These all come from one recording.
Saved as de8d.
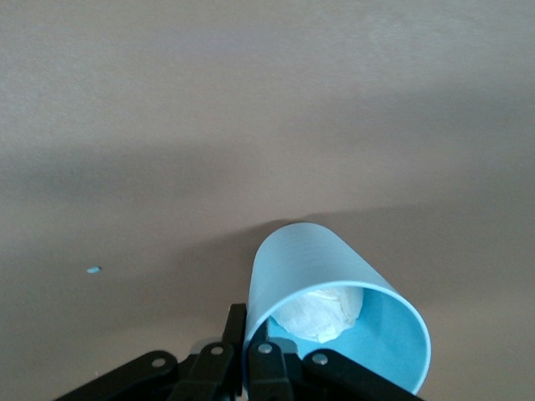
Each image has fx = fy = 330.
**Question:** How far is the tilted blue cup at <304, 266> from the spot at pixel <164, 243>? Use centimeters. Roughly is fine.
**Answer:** 11

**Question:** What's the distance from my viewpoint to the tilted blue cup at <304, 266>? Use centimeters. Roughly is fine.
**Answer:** 14

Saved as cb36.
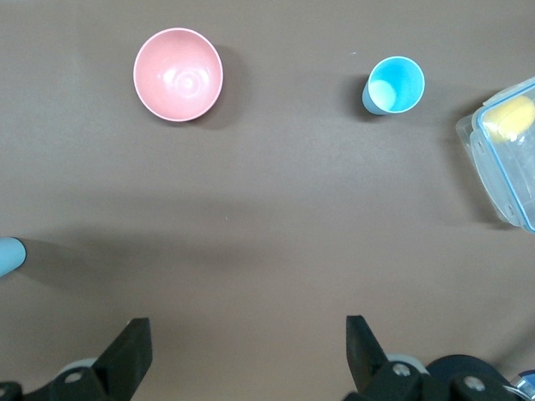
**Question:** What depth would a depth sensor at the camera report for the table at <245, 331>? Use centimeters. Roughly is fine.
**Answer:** 58

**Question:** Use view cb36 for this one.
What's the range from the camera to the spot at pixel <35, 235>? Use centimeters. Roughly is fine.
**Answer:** 58

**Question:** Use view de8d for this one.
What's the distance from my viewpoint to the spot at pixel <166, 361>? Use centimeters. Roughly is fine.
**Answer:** 11

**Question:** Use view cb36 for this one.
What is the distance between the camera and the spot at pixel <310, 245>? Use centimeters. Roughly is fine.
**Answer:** 56

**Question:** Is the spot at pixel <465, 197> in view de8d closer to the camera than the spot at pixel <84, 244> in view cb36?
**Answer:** Yes

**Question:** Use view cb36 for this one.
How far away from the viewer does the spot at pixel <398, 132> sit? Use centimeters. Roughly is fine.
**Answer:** 53

